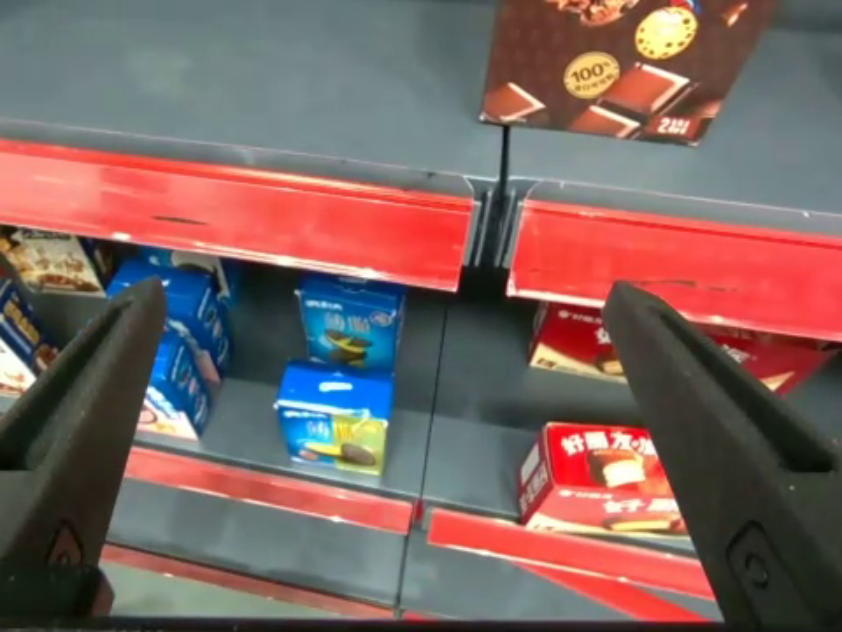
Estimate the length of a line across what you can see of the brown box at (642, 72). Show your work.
True size: about 8.7 cm
Edge pixels: (488, 72), (739, 72)
Size in the image = 739 - 488 = 251 px
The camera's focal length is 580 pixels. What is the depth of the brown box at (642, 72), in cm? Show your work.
Distance = focal length * true size / size in the image = 580 * 8.7 / 251 = 20.1 cm
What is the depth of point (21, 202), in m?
0.269
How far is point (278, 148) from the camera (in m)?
0.240
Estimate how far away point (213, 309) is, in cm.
59.8
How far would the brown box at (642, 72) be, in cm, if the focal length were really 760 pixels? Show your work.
Distance = focal length * true size / size in the image = 760 * 8.7 / 251 = 26.3 cm
